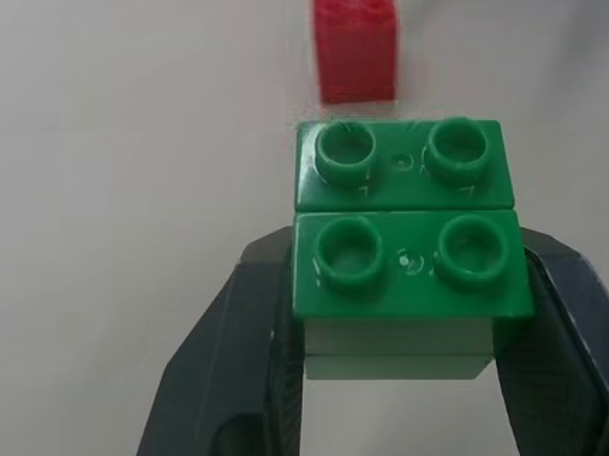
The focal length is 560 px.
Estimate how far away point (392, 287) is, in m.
0.074
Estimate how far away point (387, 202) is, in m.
0.082
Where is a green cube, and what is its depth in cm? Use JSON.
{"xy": [410, 256], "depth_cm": 7.6}
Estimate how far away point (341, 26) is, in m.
0.205
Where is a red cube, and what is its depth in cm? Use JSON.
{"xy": [356, 38], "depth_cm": 20.7}
